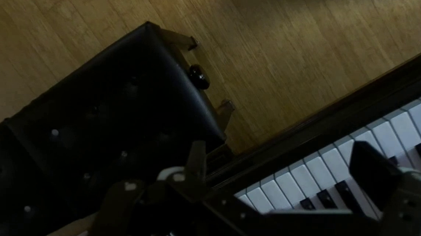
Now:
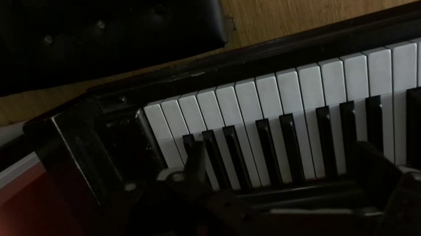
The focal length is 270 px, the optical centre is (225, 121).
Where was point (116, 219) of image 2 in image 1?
on the gripper
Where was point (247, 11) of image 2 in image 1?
[239, 90]
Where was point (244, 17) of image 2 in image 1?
[239, 95]
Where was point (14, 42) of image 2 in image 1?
[61, 185]
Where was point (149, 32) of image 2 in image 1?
[162, 149]
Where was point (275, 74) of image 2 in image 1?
[258, 184]
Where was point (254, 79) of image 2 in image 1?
[244, 192]
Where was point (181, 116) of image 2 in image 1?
hidden
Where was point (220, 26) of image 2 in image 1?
[215, 129]
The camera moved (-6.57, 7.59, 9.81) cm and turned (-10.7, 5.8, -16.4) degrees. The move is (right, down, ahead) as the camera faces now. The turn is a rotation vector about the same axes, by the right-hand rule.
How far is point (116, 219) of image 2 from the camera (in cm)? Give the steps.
In image 1: it moves with the camera, so can't triangulate
Depth ≈ 9.0 cm
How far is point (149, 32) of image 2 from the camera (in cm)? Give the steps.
In image 1: (162, 149)
Lens distortion: small
Without the rotation = (162, 149) rotated by (10.7, -5.8, 16.4) degrees = (134, 76)
Shift in y = 76 - 32 = 44 px
Pixels from centre = 76 - 121 = -45 px
Depth = (focal length * move down - pixels from centre * move ahead) / shift = (270 * 7.59 - (-45) * 9.81) / 44 = (2049.3 - (-441.45)) / 44 = 2490.75 / 44 = 56.6 cm
